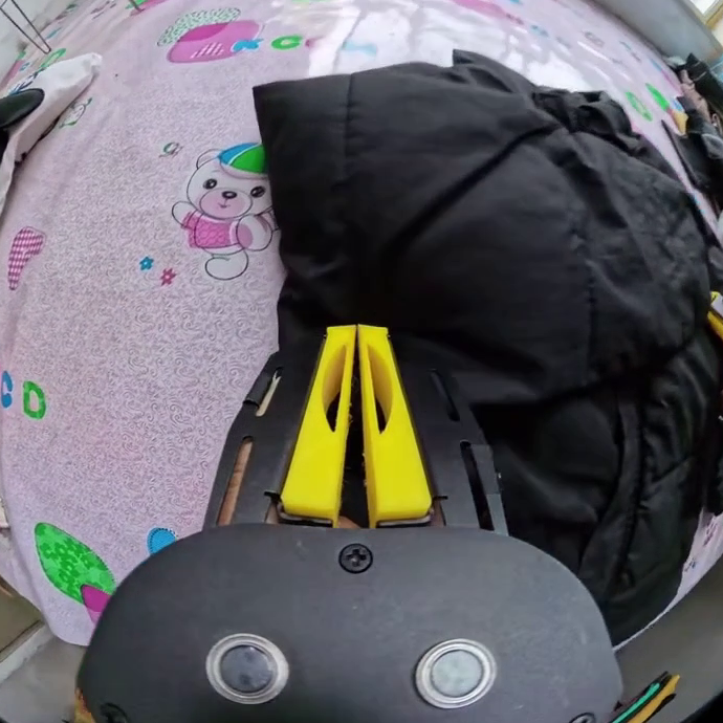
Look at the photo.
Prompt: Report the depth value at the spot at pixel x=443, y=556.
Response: around 0.050 metres

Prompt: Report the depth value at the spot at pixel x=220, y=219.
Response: around 0.198 metres

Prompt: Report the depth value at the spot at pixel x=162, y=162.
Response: around 0.194 metres

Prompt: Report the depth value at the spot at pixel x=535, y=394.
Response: around 0.160 metres

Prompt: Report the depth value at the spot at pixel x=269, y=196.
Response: around 0.202 metres

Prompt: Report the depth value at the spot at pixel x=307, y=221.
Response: around 0.156 metres

